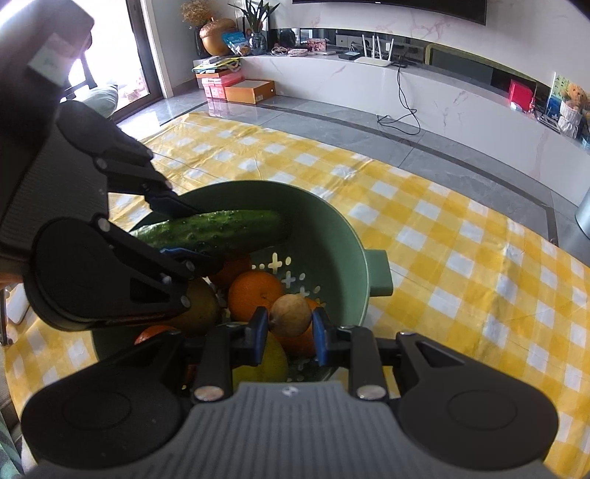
Query: Depth check: is the point at column 325, row 37 in front of the point at column 397, row 185 from the camera's point of view? Write 1 for yes and 0 for no.
Result: 0
Query: Is it the case that the point at column 317, row 186 is closer to the camera than the point at column 107, row 68? Write 1 for yes and 0 for no.
Result: 1
Query: does the camera sit more than 98 inches from the point at column 320, row 130
Write 1 for yes and 0 for no.
Result: 0
Query: Range to the point at column 162, row 289?
Result: Approximately 4.9 inches.
Query: Tell me how far into the scene the point at column 483, row 168 sits, measured from the camera.
Result: Approximately 41.6 inches.
Query: What's the as-the-crow-flies distance from the point at column 320, row 130 to the point at column 483, row 168?
Result: Approximately 33.6 inches.
